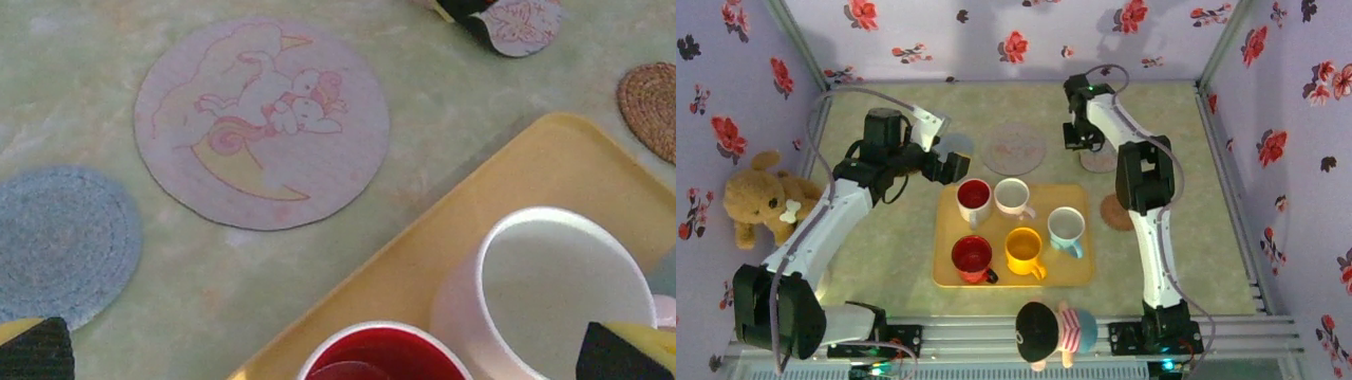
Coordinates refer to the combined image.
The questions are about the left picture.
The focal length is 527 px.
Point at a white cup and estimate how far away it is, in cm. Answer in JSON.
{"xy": [551, 298], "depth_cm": 27.9}
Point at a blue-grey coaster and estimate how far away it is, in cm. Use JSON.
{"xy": [43, 244], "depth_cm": 30.1}
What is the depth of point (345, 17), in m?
0.436
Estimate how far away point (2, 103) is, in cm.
34.9
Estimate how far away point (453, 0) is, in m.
0.401
